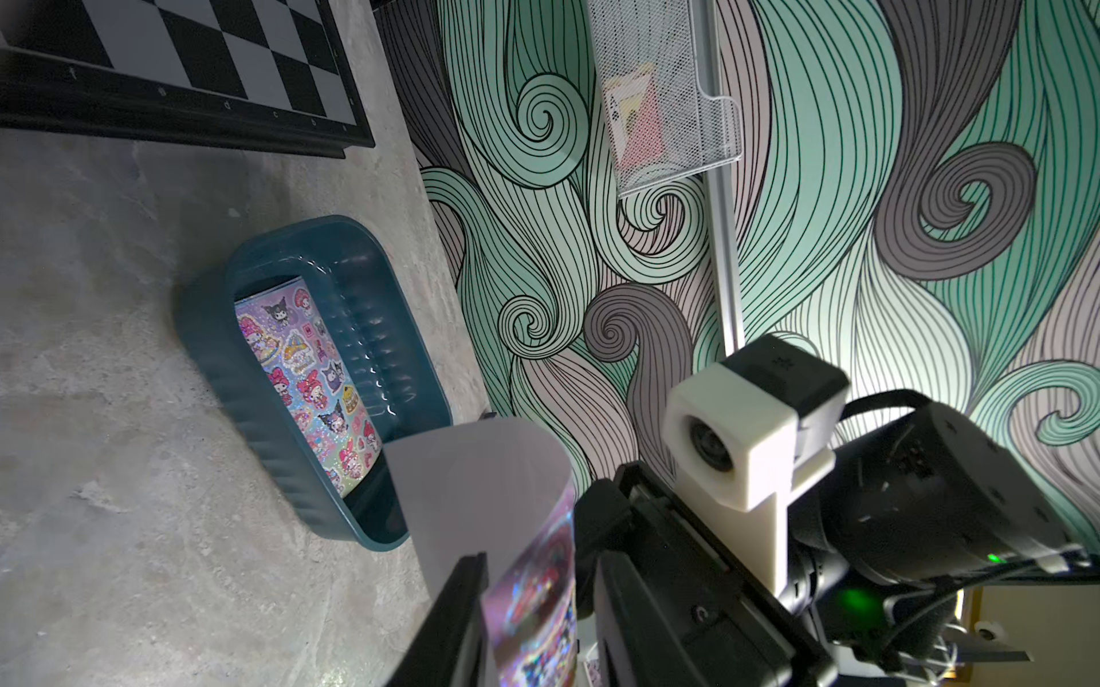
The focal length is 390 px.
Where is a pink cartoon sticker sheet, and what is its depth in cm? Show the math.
Pixel: (280, 323)
Opposite edges: (265, 291), (358, 482)
Size in the image = sqrt((358 - 265)^2 + (482 - 291)^2) = 212 px
Actual size ≈ 17.2 cm
Distance from the camera = focal length * actual size / size in the image = 390 * 17.2 / 212 = 31.6 cm
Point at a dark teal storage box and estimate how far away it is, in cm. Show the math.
Pixel: (326, 251)
Opposite edges: (247, 442), (417, 331)
Size in the image = sqrt((417 - 247)^2 + (442 - 331)^2) = 203 px
Actual size ≈ 16.3 cm
Distance from the camera = focal length * actual size / size in the image = 390 * 16.3 / 203 = 31.3 cm
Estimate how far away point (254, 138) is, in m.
0.298
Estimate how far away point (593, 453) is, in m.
0.753
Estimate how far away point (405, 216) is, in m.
0.516
